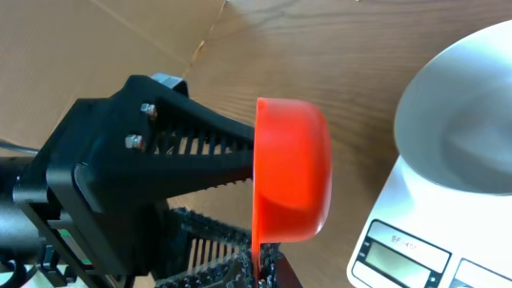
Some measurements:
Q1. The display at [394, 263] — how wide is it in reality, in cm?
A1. 1.9

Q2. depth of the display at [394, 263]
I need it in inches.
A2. 9.9

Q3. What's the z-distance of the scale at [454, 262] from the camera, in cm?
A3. 22.0

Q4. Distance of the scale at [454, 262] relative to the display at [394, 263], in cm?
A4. 4.4

